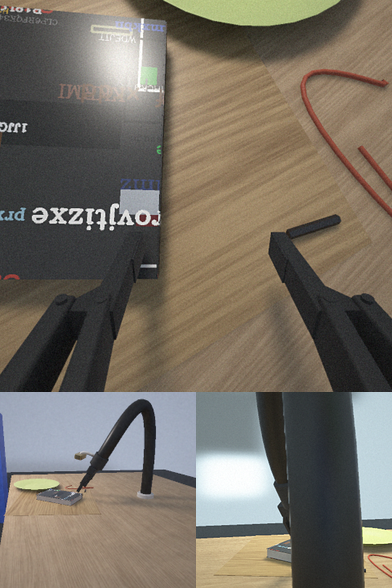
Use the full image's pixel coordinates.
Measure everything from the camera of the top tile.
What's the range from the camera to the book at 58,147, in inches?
Roughly 6.8 in.

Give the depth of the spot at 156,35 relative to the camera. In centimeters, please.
19.4 cm from the camera.

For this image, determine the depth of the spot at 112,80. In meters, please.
Around 0.185 m.

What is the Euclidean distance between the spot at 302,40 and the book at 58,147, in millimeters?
About 226 mm, straight-line.

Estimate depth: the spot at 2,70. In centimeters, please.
About 17.8 cm.

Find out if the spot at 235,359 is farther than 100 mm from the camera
Yes.

